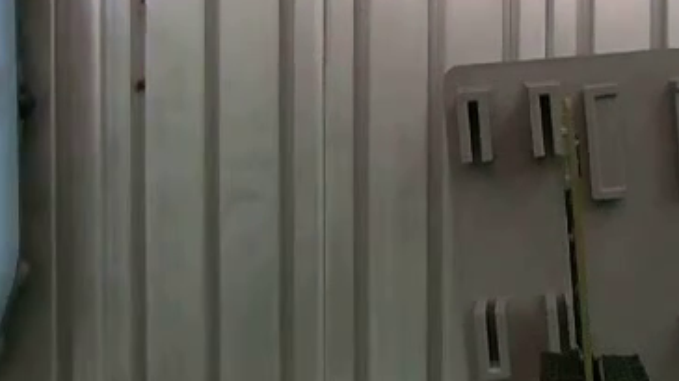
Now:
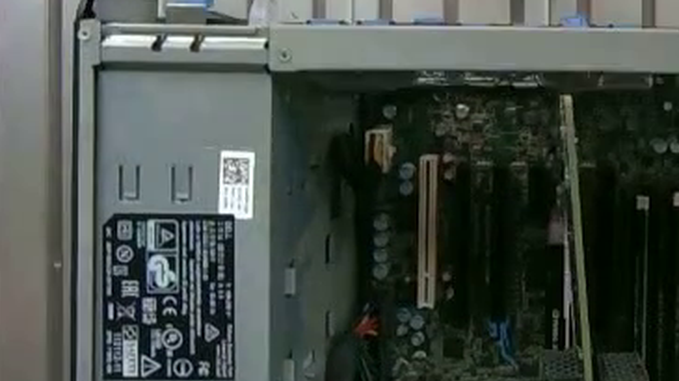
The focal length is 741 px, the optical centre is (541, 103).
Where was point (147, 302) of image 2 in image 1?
out of view
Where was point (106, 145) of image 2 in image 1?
out of view
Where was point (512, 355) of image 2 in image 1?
out of view
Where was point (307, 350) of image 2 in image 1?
out of view
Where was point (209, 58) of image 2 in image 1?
out of view
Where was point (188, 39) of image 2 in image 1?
out of view
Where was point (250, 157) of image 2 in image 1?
out of view
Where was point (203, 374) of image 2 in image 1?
out of view
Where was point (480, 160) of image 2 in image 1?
out of view
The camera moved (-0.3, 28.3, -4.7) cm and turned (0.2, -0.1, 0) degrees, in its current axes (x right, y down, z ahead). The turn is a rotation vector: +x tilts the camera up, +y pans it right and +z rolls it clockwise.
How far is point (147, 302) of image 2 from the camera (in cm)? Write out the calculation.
Same point in image 1: out of view, so can't triangulate
Estimated depth ~ 27.8 cm
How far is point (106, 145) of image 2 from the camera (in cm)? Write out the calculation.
Same point in image 1: out of view, so can't triangulate
Estimated depth ~ 27.6 cm
